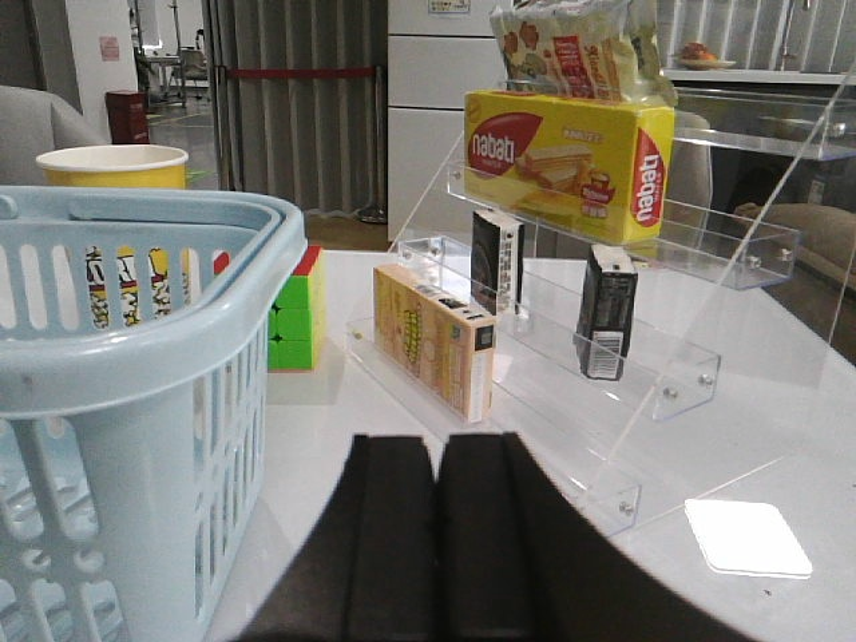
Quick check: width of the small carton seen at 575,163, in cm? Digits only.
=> 9.2
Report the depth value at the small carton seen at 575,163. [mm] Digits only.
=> 475
